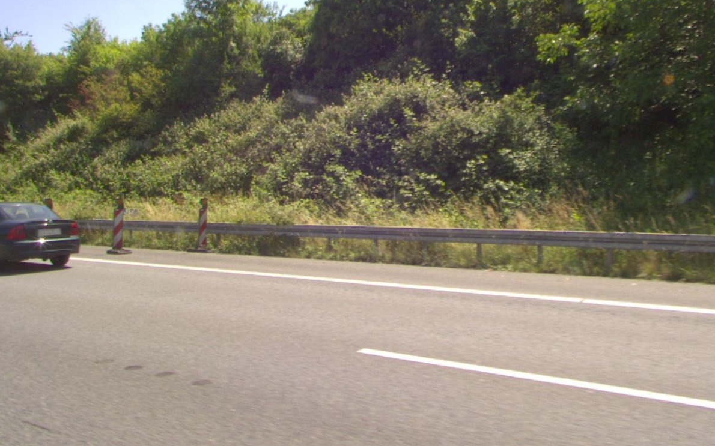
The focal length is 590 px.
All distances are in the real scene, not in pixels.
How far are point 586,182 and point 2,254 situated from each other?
541 inches

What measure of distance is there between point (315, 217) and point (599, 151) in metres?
8.63

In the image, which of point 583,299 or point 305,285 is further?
point 305,285

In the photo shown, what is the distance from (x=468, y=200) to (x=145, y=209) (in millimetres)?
11267

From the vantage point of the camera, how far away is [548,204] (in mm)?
14951

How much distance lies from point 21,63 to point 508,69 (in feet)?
104

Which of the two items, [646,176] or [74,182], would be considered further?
[74,182]

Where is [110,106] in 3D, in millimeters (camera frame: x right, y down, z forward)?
(-12828, -5826, 30444)

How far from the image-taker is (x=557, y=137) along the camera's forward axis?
632 inches

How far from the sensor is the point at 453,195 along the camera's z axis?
16.9 meters

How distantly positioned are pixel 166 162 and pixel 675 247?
20.1 metres

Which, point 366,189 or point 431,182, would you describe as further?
point 366,189

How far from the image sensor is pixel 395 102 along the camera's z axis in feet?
63.8

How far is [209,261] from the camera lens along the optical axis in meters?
14.2

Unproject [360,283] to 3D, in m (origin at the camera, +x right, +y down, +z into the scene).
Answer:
(0.05, 1.02, 10.41)

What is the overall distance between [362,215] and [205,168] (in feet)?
31.7

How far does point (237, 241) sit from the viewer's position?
54.7 ft

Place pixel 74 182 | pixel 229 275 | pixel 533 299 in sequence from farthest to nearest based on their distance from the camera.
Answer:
pixel 74 182, pixel 229 275, pixel 533 299

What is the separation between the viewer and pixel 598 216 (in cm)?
1449

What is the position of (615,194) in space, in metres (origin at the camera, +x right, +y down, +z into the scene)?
(6.62, -0.69, 15.05)

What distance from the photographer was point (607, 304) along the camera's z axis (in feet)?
27.3

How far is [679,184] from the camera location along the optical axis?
48.9ft

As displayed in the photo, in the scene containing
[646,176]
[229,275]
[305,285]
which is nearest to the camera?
[305,285]
